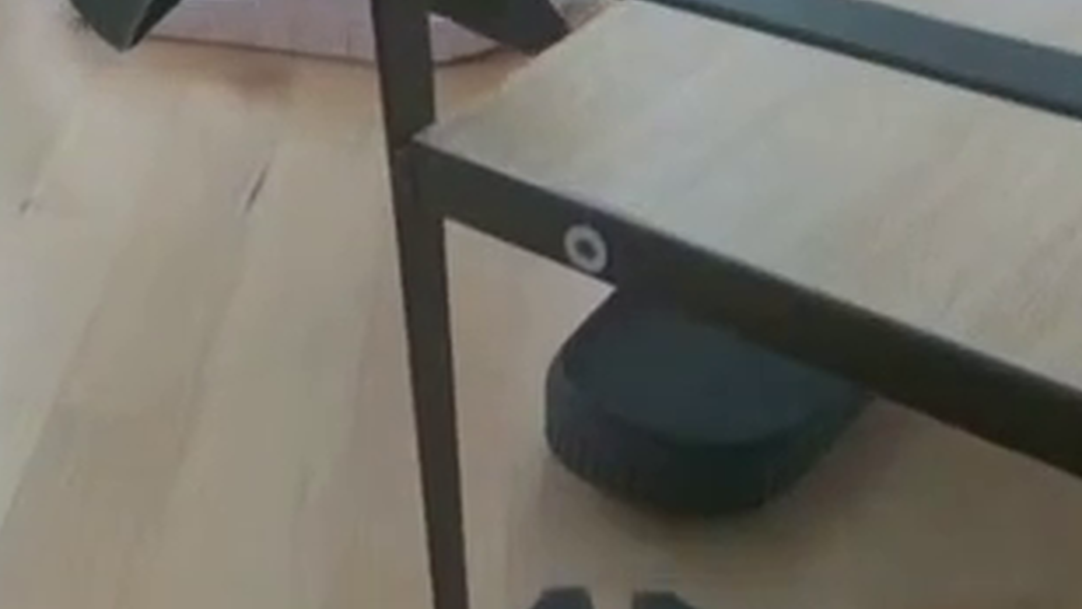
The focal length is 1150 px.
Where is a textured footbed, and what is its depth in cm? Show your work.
Pixel: (691, 421)
Edges: (551, 366), (807, 470)
Span in pixels = √((807 - 551)² + (470 - 366)²) = 276 px
Real span ≈ 7.7 cm
Depth = focal length × real span / span in pixels = 1150 × 7.7 / 276 = 32.1 cm
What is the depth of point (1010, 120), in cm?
17.7
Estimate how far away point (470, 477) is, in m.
0.337
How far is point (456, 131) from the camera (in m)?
0.177
